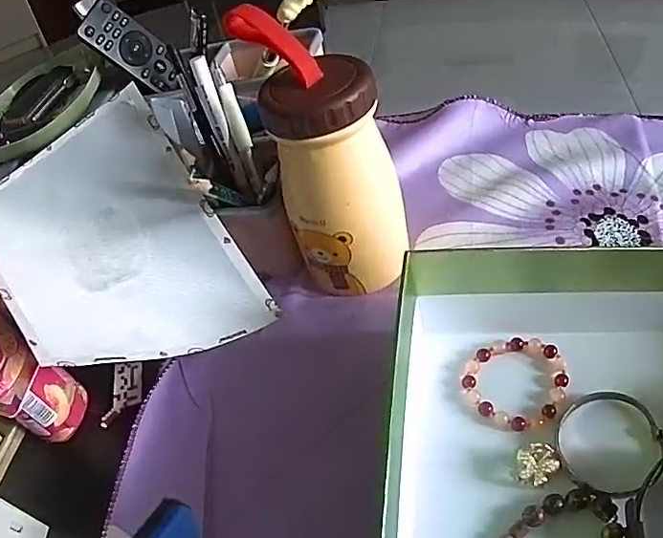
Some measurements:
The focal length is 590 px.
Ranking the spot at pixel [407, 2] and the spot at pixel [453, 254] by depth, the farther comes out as the spot at pixel [407, 2].
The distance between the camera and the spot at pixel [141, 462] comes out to 32.7 cm.
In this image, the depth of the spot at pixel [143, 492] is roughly 31.3 cm.
